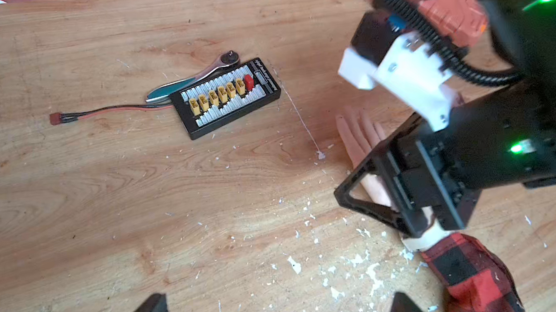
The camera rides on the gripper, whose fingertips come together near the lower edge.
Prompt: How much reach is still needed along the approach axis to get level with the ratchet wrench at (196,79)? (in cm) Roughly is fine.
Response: Close to 35 centimetres.

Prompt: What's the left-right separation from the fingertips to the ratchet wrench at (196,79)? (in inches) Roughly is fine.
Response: My estimate is 5 inches left.

